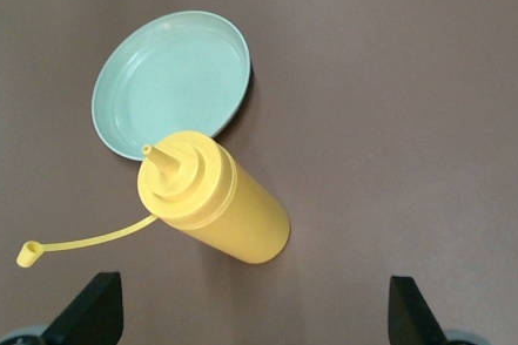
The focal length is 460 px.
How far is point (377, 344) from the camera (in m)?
0.368
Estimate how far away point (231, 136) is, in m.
0.495
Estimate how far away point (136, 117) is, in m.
0.532
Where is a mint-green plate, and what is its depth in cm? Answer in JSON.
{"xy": [175, 76], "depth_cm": 54.3}
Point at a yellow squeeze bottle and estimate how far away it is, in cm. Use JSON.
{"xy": [194, 185], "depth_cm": 28.6}
